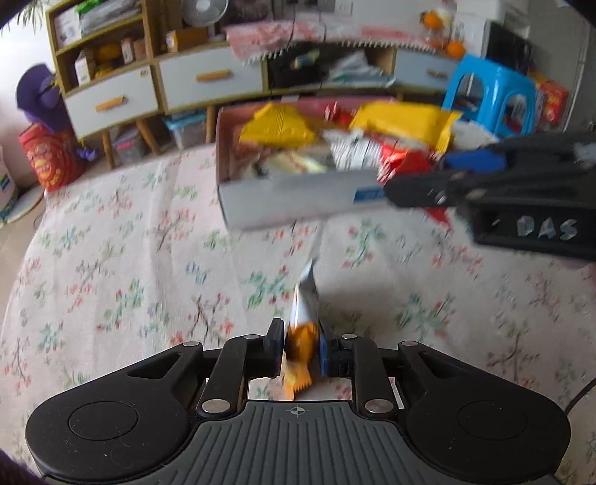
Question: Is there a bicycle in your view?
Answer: No, I don't see a bicycle.

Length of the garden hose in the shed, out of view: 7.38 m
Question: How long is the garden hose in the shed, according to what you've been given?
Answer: 7.38 m

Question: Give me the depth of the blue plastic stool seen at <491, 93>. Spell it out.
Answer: Seventy-one centimetres.

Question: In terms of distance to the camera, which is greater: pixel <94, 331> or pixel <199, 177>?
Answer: Pixel <199, 177>.

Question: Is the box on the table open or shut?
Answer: The box is open at the top.

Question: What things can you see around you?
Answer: I can see a box of colourful packets, a small wrapped item between gripper jaws, a floral tablecloth, a blue plastic stool, and cabinets and shelves in the background.

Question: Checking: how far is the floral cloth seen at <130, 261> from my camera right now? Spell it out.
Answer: Twenty-one centimetres.

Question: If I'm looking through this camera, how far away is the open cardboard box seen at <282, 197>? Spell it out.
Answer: Twenty-one centimetres.

